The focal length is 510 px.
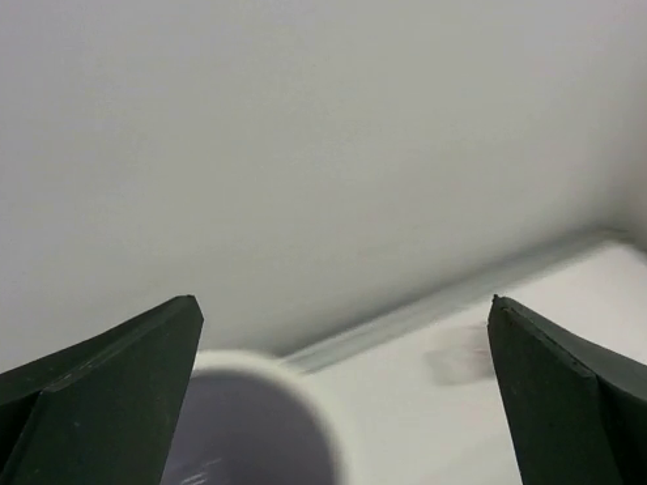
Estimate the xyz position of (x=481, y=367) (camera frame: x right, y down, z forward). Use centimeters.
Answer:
(24.0, 19.0, 75.9)

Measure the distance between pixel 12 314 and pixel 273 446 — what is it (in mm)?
338

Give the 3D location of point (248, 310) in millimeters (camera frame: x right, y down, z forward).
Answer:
(-106, 98, 747)

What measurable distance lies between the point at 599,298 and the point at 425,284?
0.990 ft

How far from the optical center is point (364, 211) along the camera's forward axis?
28.80 inches

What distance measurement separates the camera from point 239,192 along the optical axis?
0.623 meters

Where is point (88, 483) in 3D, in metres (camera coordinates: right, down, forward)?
(-0.043, 0.044, 0.096)

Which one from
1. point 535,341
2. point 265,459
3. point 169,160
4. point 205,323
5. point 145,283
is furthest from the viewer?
point 205,323

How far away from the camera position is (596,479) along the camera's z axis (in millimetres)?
77

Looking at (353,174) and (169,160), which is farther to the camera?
(353,174)

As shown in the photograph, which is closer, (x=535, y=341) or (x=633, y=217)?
(x=535, y=341)

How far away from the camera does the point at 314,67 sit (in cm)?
56.7

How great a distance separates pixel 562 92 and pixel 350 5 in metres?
0.412

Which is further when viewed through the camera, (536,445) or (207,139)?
(207,139)

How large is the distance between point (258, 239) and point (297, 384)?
0.277 metres

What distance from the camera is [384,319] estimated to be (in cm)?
84.0

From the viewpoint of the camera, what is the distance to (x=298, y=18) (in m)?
0.527

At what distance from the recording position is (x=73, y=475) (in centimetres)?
9.2

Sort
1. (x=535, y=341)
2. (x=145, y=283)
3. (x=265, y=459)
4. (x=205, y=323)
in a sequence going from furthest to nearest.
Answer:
(x=205, y=323)
(x=145, y=283)
(x=265, y=459)
(x=535, y=341)

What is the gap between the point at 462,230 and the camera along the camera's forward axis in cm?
86.0

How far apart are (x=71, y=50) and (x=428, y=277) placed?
0.637 metres

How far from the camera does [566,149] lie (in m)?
0.859

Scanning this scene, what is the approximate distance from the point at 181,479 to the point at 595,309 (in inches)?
27.45
